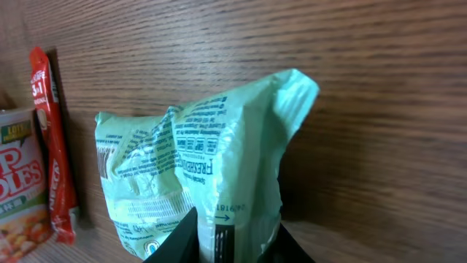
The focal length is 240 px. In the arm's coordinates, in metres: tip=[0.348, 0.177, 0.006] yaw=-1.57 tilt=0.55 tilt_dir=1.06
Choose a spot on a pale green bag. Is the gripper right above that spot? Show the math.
Pale green bag: at (209, 139)
Where the gripper would land: (249, 199)
Gap right in the picture ≈ 0.006 m, after correcting for the viewing angle (in raw pixels, the point is left of the landing spot)
Gap up in the picture ≈ 0.037 m
Picture right, in the arm's axes = (cos(yaw), sin(yaw)) = (cos(-1.57), sin(-1.57)) = (0.001, -1.000)
Picture up, in the arm's axes = (-sin(yaw), cos(yaw)) = (1.000, 0.001)
Move = gap right · picture right + gap up · picture up = 0.006 · (0.001, -1.000) + 0.037 · (1.000, 0.001) = (0.037, -0.006) m
New position = tip + move = (0.348, 0.177) + (0.037, -0.006) = (0.385, 0.171) m
Length of the move = √(0.037² + (-0.006)²) = 0.037 m
Lined up (within 0.02 m)? 0.037 ≥ 0.02, so no
